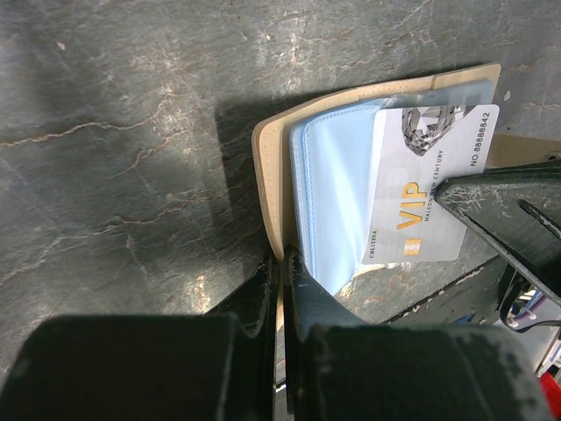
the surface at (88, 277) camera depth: 4.4 inches
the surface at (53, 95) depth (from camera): 3.4 inches
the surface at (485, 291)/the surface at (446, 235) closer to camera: the surface at (446, 235)
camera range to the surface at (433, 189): 6.5 inches
